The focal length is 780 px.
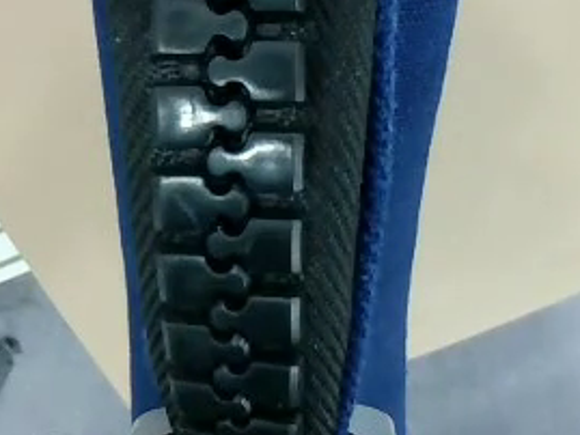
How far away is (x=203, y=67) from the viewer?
0.218 ft

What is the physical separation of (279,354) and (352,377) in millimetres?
13

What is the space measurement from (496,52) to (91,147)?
241 mm

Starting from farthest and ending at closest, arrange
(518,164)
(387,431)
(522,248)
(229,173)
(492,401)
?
(492,401), (522,248), (518,164), (387,431), (229,173)

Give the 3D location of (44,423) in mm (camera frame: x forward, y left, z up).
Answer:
(1779, 582, -502)

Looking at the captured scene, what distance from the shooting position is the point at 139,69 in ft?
0.222

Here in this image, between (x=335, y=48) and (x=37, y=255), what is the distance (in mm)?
451

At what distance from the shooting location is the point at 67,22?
1.338 feet

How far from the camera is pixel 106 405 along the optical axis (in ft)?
5.748

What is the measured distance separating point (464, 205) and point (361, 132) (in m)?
0.423

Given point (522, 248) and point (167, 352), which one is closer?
point (167, 352)

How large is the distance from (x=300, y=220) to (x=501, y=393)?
1.876m

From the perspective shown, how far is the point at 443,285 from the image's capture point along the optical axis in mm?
515

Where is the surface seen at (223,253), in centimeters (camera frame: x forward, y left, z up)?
(7.2, 0.6, -0.3)

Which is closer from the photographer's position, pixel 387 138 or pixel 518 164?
pixel 387 138

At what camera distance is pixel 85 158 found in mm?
450

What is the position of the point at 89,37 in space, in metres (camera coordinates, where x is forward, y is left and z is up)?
(0.412, 0.110, 0.098)

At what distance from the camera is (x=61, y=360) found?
1676mm

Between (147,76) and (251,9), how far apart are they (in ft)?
0.036

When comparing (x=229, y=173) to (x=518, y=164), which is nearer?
(x=229, y=173)

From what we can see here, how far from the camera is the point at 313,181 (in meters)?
0.070

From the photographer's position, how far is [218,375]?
0.254 ft

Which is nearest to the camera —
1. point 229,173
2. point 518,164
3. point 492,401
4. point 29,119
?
point 229,173
